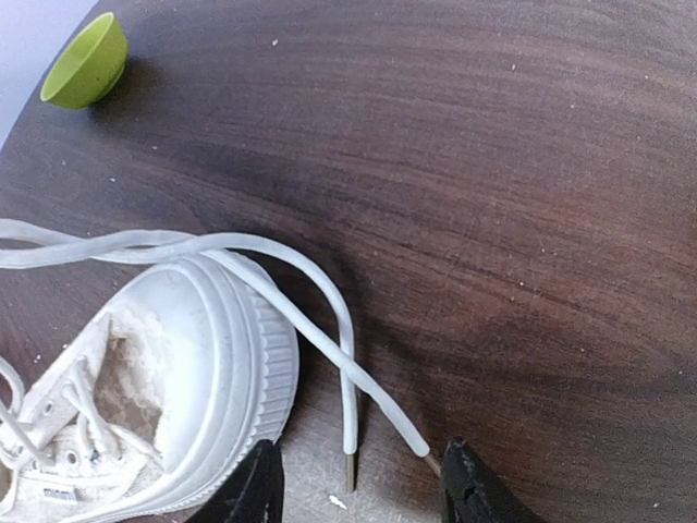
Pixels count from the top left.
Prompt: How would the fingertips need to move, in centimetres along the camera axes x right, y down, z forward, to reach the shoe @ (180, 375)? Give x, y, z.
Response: -6.0, -1.5, 1.9

